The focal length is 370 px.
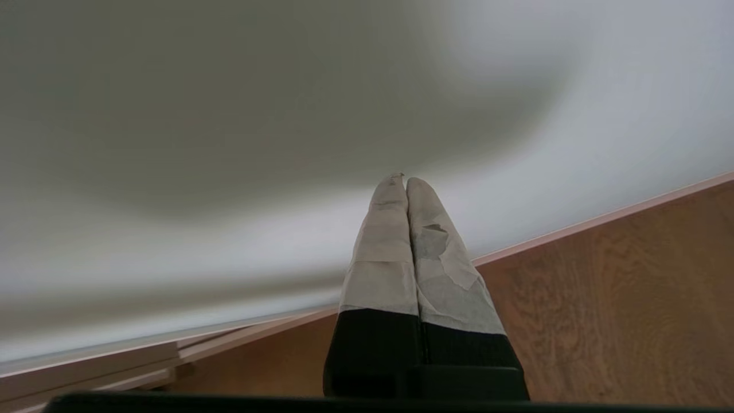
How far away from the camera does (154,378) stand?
896mm

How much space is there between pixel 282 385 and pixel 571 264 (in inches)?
27.69

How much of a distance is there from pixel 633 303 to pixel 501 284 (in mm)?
243

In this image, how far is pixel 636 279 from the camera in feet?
2.315

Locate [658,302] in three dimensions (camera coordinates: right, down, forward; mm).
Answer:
(549, 179, 689)

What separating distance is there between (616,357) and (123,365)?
0.999 metres

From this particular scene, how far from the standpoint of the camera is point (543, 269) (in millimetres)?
759

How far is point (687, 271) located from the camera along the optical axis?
0.685 m

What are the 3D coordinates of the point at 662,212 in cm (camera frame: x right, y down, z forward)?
(57.7, 0.9, 71.4)

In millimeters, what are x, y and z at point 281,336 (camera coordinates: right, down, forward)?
(-215, 319, 909)

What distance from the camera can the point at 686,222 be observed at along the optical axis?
0.700 metres

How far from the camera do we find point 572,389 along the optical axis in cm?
70.4

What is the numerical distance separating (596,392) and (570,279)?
0.214m

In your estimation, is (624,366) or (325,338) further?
(325,338)

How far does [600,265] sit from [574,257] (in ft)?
0.158

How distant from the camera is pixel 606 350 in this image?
27.51 inches

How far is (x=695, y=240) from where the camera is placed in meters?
0.690

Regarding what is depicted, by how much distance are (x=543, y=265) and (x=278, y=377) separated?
2.177 ft

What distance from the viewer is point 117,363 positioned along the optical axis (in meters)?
0.761
